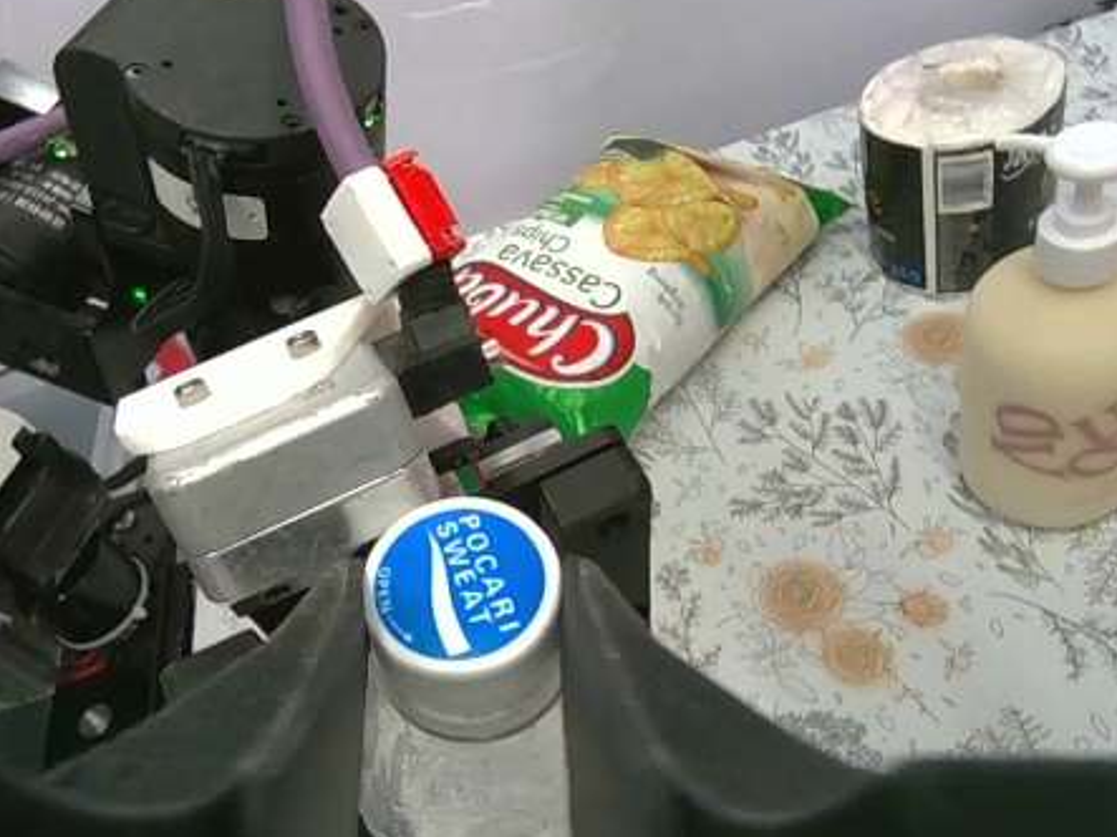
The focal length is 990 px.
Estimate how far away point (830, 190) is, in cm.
60.1
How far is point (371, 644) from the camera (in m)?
0.107
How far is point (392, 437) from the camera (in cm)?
15.3
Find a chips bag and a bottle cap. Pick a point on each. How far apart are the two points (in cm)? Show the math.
Chips bag: pixel (598, 296), depth ~ 53.9 cm
Bottle cap: pixel (465, 573), depth ~ 13.3 cm
Gap in the image plane ~ 12.3 cm
Depth gap = 53.9 - 13.3 = 40.6 cm
Total distance = sqrt(gap in the image plane**2 + depth gap**2) = sqrt(12.3**2 + 40.6**2) = 42.4 cm
